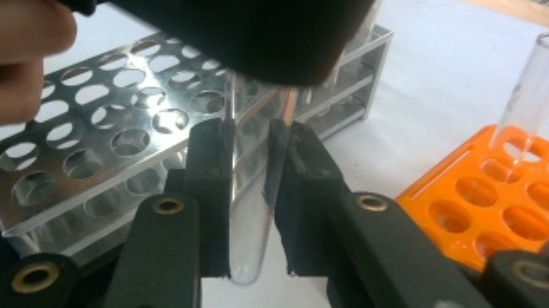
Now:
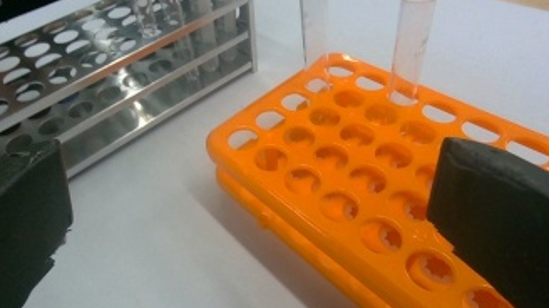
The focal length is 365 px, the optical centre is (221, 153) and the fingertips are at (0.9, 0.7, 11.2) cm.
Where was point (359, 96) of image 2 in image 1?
out of view
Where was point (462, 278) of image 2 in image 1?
out of view
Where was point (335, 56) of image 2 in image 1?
[508, 128]
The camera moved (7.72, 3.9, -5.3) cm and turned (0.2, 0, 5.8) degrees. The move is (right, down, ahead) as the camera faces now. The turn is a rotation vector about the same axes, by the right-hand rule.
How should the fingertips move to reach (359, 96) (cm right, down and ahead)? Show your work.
In image 1: out of view, so can't triangulate
Estimated depth ≈ 22.4 cm
Right of the camera = (x − centre x) × depth ÷ focal length = (359 − 221) × 22.4 ÷ 365 = 8.5 cm
Down from the camera = (y − centre y) × depth ÷ focal length = (96 − 153) × 22.4 ÷ 365 = -3.5 cm
From the fingertips = (right, down, depth) − fingertips = (8.5, -3.5, 22.4) − (0.9, 0.7, 11.2) = (7.6, -4.2, 11.2) cm
Between the fingers? no
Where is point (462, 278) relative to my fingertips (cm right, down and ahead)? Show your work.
In image 1: out of view, so can't triangulate
Estimated depth ≈ 14.1 cm
Right of the camera = (x − centre x) × depth ÷ focal length = (462 − 221) × 14.1 ÷ 365 = 9.3 cm
Down from the camera = (y − centre y) × depth ÷ focal length = (278 − 153) × 14.1 ÷ 365 = 4.8 cm
From the fingertips = (right, down, depth) − fingertips = (9.3, 4.8, 14.1) − (0.9, 0.7, 11.2) = (8.4, 4.1, 2.9) cm
Between the fingers? no
